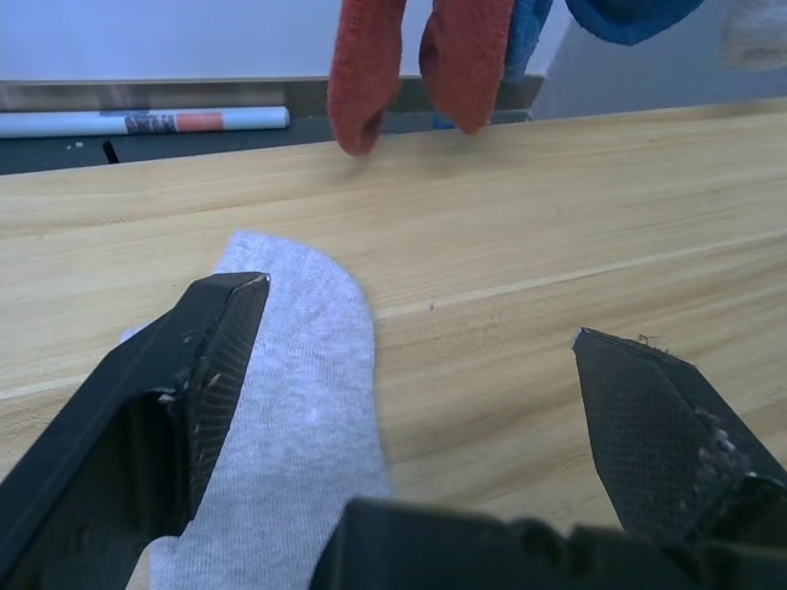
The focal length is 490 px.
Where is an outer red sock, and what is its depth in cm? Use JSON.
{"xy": [367, 55], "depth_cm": 19.1}
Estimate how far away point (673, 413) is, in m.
0.072
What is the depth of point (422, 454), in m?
0.193
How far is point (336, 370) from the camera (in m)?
0.195
